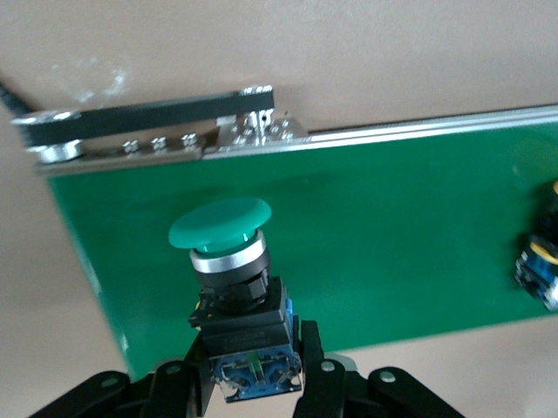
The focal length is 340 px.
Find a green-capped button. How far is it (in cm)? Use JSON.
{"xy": [218, 226], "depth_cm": 11.8}
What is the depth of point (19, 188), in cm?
22.7
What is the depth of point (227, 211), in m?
0.130
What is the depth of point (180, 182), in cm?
17.0
